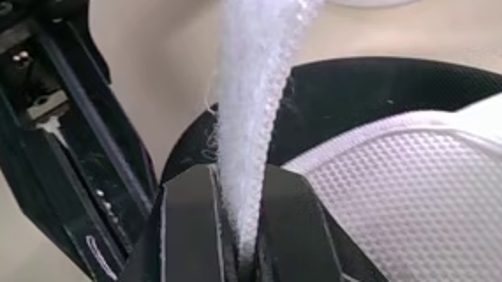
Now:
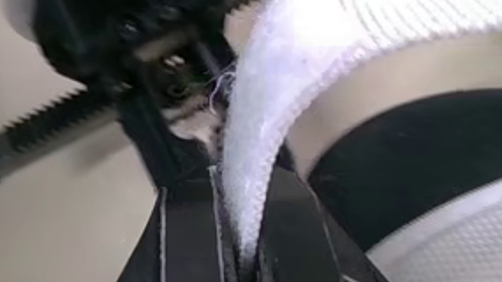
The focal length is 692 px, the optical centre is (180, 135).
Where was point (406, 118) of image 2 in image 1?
hidden
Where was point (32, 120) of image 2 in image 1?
out of view
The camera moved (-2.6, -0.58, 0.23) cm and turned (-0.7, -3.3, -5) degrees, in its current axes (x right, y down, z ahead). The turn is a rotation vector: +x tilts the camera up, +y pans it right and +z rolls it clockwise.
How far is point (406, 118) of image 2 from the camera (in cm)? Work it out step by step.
In image 1: hidden, so can't triangulate
Estimated depth: about 18.0 cm
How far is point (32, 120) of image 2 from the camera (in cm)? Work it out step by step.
In image 1: out of view, so can't triangulate
Estimated depth: about 18.1 cm
